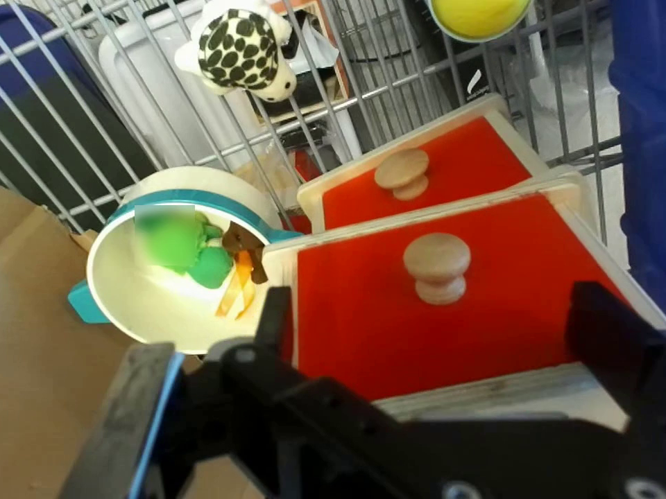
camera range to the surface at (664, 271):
31.4cm.
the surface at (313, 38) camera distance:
62.8cm.
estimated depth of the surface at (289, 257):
24.6cm.
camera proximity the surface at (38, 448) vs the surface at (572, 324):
The surface at (572, 324).
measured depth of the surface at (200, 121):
73.4cm.
